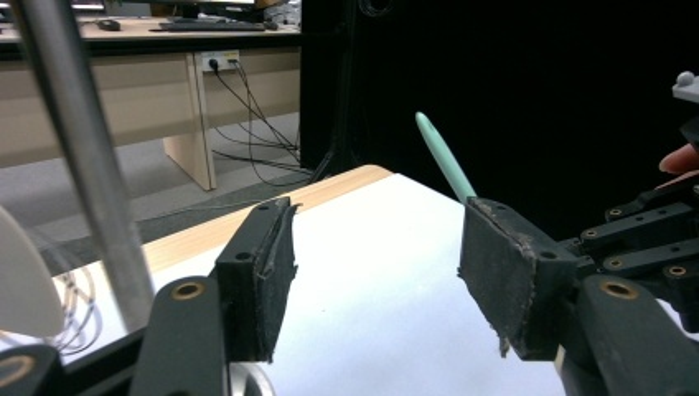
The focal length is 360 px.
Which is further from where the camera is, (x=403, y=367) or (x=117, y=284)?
(x=403, y=367)

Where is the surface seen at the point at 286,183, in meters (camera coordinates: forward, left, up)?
(1.968, 0.347, 0.080)

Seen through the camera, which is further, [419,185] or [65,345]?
[419,185]

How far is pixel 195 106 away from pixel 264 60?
15.49 inches

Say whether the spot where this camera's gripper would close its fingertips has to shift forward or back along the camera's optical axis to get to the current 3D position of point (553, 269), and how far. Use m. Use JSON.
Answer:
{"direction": "back", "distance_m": 0.042}

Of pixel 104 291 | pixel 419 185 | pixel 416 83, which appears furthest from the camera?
pixel 416 83

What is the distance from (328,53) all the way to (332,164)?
0.483 metres

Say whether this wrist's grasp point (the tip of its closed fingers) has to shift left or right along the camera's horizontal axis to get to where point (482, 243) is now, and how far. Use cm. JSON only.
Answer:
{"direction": "right", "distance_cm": 2.4}

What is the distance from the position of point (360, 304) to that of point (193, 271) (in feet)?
0.652

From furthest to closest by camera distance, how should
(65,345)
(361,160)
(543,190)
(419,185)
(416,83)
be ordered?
(361,160) > (416,83) > (543,190) > (419,185) > (65,345)

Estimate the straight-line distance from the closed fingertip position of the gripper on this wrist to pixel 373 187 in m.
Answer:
0.521

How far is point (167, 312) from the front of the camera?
0.201ft

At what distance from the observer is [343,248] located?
481 millimetres

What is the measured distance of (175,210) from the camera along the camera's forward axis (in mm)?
1690

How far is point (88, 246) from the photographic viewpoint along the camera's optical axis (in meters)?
1.428

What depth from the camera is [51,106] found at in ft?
0.436

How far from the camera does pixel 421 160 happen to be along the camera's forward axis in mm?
1427

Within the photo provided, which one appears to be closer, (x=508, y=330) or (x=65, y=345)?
(x=508, y=330)

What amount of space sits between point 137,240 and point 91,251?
5.045 ft

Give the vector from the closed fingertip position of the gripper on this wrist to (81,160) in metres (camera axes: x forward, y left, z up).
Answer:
(0.033, 0.119, 0.017)

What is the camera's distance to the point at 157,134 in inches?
61.85

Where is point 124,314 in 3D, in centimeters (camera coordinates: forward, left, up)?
(19.1, 12.1, -6.2)

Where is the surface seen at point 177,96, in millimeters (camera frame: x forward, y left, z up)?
(1549, 748, 444)

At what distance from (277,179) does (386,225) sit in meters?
1.554

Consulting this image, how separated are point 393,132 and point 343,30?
442 mm

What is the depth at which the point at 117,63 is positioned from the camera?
1.342 meters

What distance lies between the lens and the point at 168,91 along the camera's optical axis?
1.515 m
